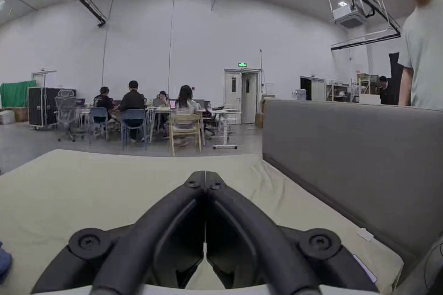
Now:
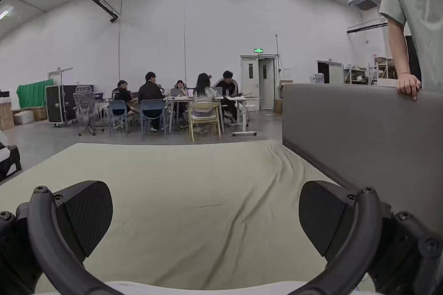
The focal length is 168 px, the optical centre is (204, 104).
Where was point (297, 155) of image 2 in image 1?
[277, 170]
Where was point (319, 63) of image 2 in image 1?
[302, 78]
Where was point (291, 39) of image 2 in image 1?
[275, 54]
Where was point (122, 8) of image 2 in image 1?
[111, 14]
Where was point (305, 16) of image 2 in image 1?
[290, 32]
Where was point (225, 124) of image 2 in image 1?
[206, 136]
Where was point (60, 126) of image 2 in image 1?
[41, 129]
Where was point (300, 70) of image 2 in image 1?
[283, 85]
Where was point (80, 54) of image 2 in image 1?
[65, 57]
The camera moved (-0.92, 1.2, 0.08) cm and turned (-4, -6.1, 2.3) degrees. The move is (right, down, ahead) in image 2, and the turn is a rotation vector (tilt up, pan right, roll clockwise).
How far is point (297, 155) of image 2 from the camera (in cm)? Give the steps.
Same point in image 1: (277, 170)
Lens distortion: too large to triangulate
Depth ≈ 105.3 cm
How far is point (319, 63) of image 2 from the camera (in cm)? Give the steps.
Same point in image 1: (302, 78)
Lens distortion: too large to triangulate
Depth ≈ 646.3 cm
